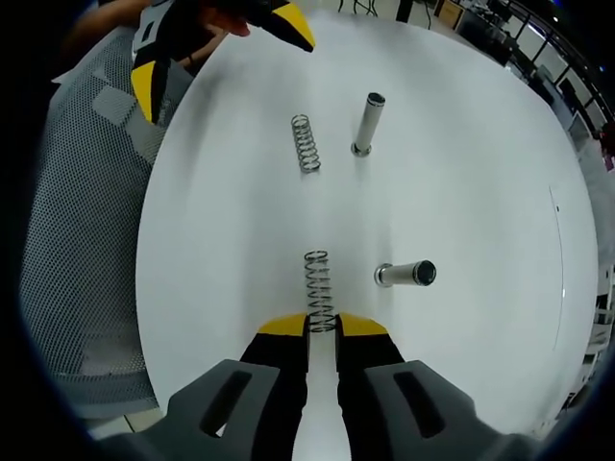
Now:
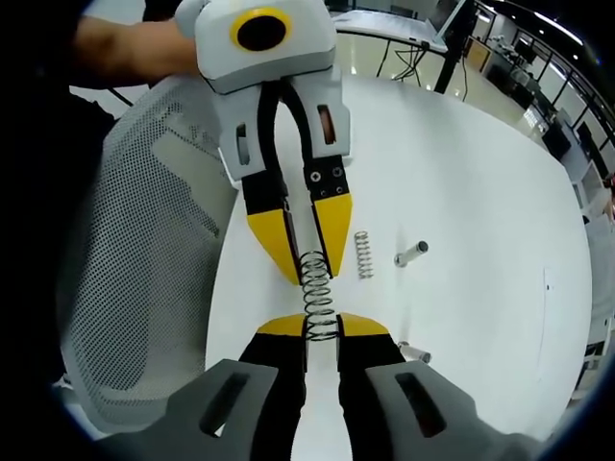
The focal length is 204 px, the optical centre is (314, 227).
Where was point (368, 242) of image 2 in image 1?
[314, 135]
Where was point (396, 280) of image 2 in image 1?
[359, 177]
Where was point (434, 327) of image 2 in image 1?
[431, 244]
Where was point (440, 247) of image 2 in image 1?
[416, 139]
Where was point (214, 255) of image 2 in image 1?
hidden
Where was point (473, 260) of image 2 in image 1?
[464, 159]
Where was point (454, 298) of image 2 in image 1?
[450, 202]
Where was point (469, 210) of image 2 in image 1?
[446, 109]
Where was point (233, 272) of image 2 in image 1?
[158, 202]
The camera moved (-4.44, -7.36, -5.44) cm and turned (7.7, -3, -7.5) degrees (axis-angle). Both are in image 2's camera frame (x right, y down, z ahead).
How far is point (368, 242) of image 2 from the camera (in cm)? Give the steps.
Same point in image 1: (314, 135)
Lens distortion: too large to triangulate
Estimated depth ≈ 23.0 cm
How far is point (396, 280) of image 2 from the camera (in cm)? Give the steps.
Same point in image 1: (359, 177)
Lens distortion: too large to triangulate
Estimated depth ≈ 21.2 cm
